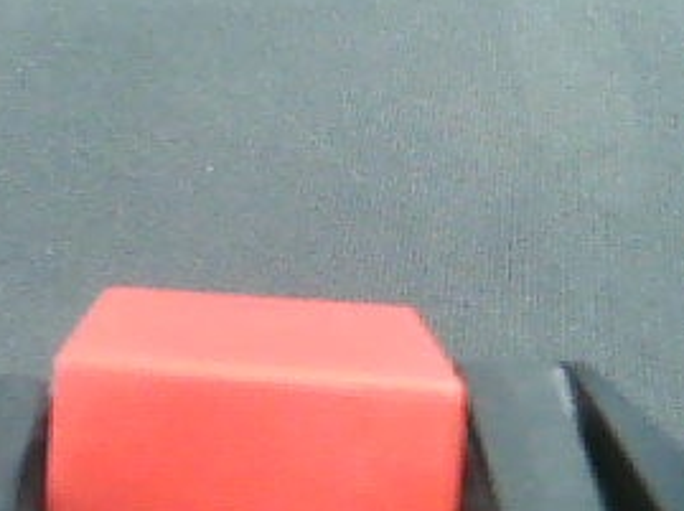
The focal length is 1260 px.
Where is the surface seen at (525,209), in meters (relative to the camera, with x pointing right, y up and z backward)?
(0.070, 0.018, -0.492)

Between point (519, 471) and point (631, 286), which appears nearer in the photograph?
point (519, 471)

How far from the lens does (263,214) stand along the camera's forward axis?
19.08 inches

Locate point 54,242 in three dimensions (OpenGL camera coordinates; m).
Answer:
(-0.108, 0.004, -0.470)

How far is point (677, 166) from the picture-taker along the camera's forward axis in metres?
0.51

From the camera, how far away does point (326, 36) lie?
0.57 metres

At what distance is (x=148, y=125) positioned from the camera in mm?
522

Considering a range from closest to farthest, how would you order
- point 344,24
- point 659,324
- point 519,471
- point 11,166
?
point 519,471 < point 659,324 < point 11,166 < point 344,24

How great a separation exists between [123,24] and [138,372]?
497 mm

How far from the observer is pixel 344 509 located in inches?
4.11

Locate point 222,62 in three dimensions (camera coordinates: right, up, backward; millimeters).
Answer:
(-53, 86, -557)

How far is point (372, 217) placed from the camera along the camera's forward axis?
1.593 feet

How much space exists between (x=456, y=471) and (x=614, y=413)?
0.01 metres

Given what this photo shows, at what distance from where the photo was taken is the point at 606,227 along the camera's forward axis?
1.596 ft

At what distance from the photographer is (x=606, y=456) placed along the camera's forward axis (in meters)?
0.10

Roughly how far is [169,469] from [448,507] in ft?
0.07

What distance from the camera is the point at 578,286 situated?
1.521 feet

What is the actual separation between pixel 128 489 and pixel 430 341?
3.2 cm

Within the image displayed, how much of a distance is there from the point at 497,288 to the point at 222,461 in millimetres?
366

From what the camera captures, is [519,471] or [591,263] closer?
[519,471]

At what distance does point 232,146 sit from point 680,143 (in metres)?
0.18

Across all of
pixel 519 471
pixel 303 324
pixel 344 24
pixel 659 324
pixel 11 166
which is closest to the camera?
pixel 519 471

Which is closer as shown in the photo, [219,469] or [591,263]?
[219,469]
